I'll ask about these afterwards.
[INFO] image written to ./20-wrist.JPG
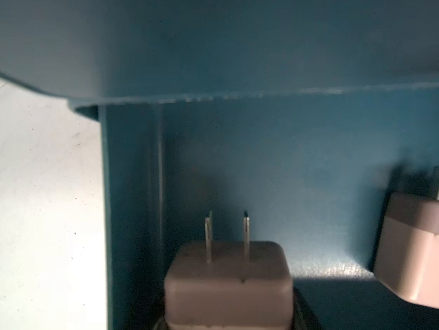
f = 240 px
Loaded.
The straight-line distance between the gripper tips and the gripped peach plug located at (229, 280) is 2.7 centimeters.
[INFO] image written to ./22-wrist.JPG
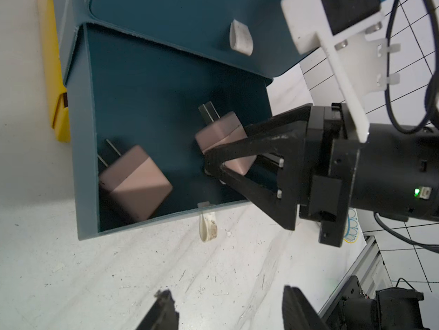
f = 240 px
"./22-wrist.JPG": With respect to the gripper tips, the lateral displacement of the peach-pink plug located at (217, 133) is 0.5 centimeters left.
